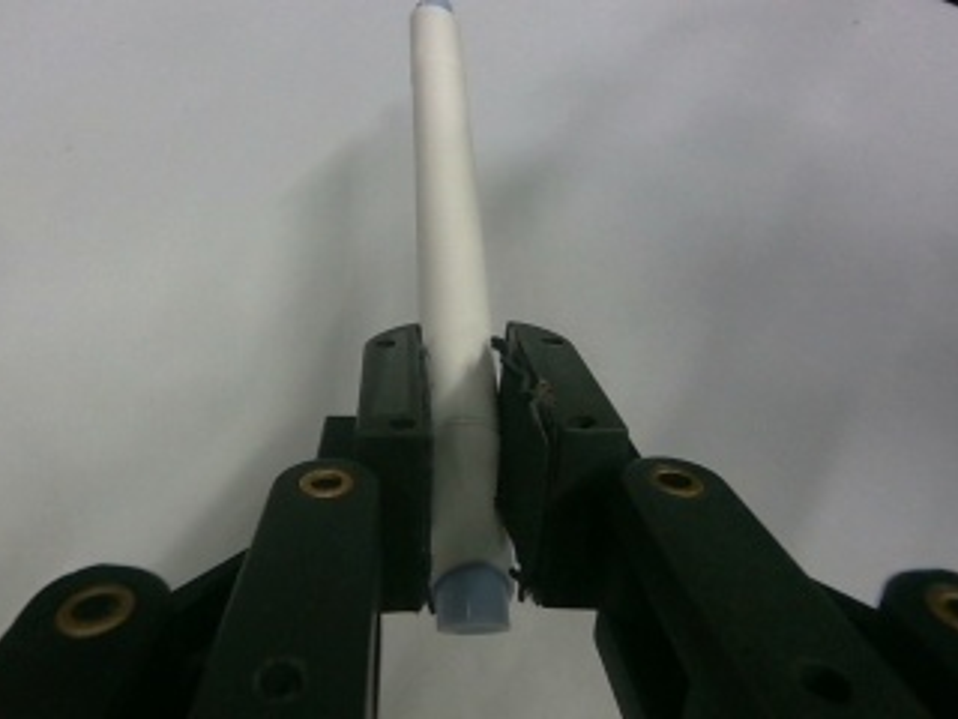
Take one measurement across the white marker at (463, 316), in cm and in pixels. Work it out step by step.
True size ~ 1.0 cm
Edge pixels: (420, 318), (489, 315)
Size in the image = sqrt((489 - 420)**2 + (318 - 315)**2) = 69 px
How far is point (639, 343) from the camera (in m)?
0.18
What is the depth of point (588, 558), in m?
0.08
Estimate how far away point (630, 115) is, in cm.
23.1
